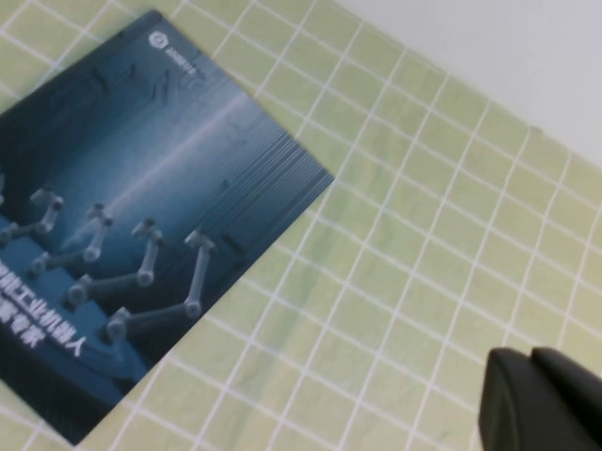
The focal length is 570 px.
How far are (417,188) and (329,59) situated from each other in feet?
0.475

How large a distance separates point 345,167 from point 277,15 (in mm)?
158

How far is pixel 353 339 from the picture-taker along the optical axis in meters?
0.453

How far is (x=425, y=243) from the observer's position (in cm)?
49.9

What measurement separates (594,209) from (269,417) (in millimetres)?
376

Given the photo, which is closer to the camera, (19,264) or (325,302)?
(19,264)

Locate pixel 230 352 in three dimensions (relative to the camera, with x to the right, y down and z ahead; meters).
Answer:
(-0.051, 0.085, 0.423)

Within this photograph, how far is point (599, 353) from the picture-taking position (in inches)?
20.13

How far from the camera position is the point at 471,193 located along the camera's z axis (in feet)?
1.737

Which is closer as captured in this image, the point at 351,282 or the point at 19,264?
the point at 19,264

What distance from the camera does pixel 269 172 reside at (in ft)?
1.559

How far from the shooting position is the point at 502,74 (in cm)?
53.6

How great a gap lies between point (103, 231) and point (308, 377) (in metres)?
0.187

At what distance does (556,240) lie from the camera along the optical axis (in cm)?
53.8

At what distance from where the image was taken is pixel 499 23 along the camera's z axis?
491mm

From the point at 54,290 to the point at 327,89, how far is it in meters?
0.288

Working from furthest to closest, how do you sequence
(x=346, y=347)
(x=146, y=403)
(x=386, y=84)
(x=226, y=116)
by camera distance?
1. (x=386, y=84)
2. (x=226, y=116)
3. (x=346, y=347)
4. (x=146, y=403)

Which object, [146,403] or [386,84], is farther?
[386,84]

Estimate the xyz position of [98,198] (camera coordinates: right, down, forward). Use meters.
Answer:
(-0.149, -0.029, 0.426)

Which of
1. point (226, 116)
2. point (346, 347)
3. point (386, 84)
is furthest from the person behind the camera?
point (386, 84)

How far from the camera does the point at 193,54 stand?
1.608ft

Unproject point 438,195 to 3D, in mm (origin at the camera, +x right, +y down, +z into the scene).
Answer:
(126, -38, 519)

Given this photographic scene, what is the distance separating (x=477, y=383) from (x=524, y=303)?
3.49 inches
